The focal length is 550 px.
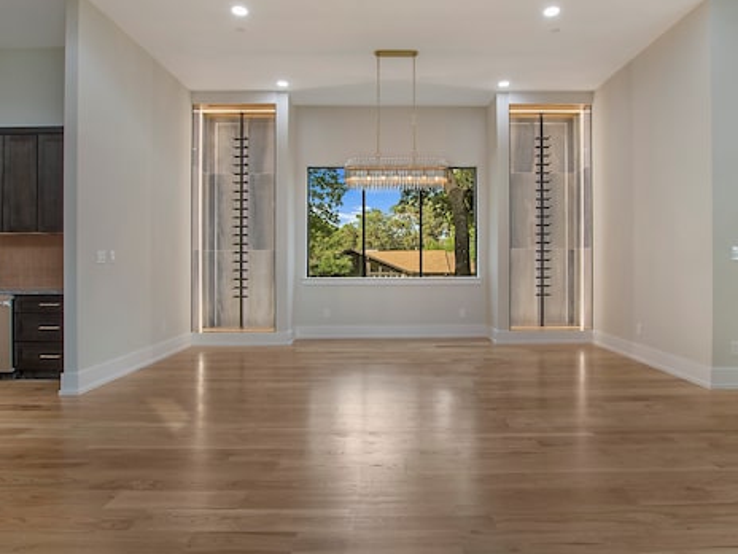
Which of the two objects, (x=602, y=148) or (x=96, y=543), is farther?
(x=602, y=148)

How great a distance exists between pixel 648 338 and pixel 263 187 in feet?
18.6

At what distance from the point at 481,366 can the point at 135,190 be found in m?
4.34

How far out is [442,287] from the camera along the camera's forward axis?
28.7 ft

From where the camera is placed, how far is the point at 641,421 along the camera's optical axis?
3948 mm

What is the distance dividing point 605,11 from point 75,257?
18.0ft

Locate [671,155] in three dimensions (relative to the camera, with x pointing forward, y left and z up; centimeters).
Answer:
(560, -319, 128)

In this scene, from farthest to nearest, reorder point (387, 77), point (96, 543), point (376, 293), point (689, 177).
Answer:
1. point (376, 293)
2. point (387, 77)
3. point (689, 177)
4. point (96, 543)

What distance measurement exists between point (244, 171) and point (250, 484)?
6224mm

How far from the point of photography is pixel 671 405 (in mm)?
4387

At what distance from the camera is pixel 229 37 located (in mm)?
5958

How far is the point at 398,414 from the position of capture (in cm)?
423

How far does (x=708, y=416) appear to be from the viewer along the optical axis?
4054mm

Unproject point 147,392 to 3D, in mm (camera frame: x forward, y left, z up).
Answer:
(5131, 2003, -1039)

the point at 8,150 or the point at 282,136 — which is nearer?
the point at 8,150

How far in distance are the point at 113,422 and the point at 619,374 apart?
4.70 metres

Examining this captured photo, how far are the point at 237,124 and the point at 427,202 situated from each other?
3203mm

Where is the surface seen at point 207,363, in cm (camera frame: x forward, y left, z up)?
(661, 189, -101)

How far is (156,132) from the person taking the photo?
685 centimetres

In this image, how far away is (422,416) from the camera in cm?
416

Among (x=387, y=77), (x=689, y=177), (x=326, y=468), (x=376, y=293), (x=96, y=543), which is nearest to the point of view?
(x=96, y=543)

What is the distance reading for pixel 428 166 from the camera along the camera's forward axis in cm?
685

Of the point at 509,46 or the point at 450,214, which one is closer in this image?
the point at 509,46
